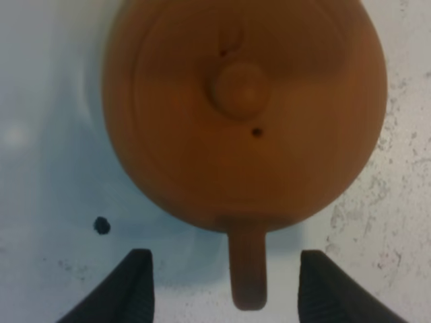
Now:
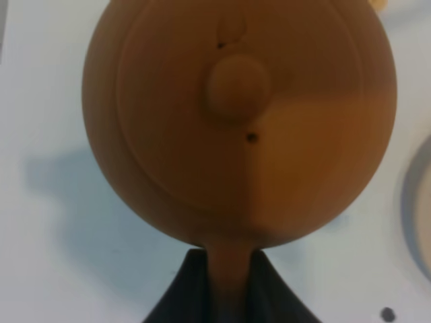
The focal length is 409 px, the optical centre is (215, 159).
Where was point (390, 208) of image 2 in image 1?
[93, 93]
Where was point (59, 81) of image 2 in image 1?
out of view
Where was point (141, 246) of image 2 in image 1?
out of view
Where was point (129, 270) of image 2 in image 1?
out of view
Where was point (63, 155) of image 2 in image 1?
out of view
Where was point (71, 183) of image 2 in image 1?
out of view
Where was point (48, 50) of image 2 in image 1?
out of view
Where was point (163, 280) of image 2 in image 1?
out of view
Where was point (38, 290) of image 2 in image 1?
out of view
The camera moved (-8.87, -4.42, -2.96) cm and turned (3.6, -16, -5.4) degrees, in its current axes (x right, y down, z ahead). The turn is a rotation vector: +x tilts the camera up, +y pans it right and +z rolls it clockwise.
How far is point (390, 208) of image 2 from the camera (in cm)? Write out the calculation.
In image 1: (93, 93)
Lens distortion: small
Without the rotation = (93, 93) rotated by (-3.6, 16, 5.4) degrees = (216, 116)
Parallax in x = 216 − 390 = -174 px
Pixels from centre = 216 − 215 = 1 px
Depth = (focal length × move right − pixels from centre × move ahead) ÷ parallax = (409 × (-8.87) − 1 × (-2.96)) ÷ (-174) = (-3627.83 − (-2.96)) ÷ (-174) = -3624.87 ÷ (-174) = 20.8 cm
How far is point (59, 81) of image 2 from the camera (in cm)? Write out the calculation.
In image 1: out of view, so can't triangulate
Depth ≈ 27.0 cm
